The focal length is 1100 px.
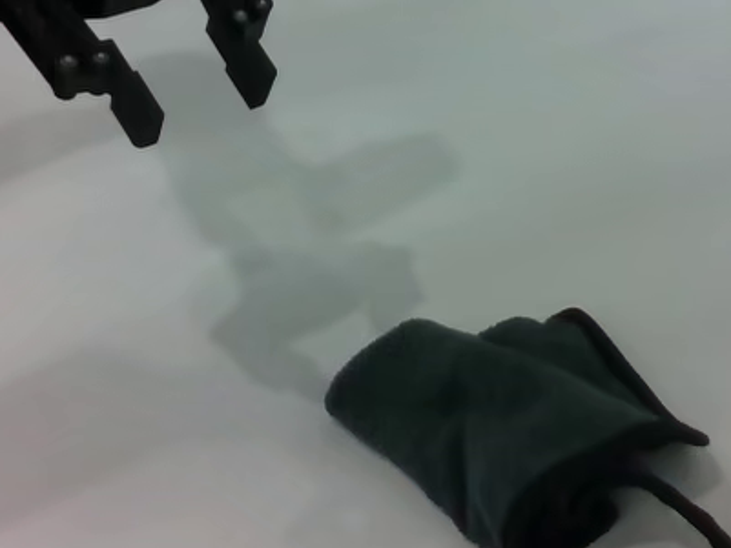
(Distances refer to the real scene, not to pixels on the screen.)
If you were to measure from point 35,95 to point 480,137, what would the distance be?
0.27m

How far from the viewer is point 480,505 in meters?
0.37

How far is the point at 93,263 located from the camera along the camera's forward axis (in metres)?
0.53

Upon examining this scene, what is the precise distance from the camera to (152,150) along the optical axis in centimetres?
60.5

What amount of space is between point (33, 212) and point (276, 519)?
9.71 inches

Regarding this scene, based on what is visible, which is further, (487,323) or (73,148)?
(73,148)

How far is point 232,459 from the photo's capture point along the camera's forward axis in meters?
0.43

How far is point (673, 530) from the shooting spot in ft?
1.24

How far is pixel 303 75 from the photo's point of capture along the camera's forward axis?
65.1cm

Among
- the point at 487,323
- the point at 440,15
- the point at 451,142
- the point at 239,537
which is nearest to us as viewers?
the point at 239,537

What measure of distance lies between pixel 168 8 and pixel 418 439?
438 mm

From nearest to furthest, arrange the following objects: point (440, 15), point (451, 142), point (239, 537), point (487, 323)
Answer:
point (239, 537) → point (487, 323) → point (451, 142) → point (440, 15)

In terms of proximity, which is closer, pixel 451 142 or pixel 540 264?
pixel 540 264

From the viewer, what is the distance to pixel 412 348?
0.43m

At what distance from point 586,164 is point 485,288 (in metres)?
0.10

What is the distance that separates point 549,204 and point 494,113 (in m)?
0.09

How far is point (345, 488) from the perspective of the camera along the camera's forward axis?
410mm

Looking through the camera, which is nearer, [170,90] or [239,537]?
[239,537]

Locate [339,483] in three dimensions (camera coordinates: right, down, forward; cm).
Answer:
(-0.9, 7.7, 41.2)

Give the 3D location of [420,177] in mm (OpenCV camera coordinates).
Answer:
(28, -49, 556)

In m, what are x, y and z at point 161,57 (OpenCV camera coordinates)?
(-0.126, -0.134, 0.689)

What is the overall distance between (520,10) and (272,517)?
15.54 inches

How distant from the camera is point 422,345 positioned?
0.43 metres
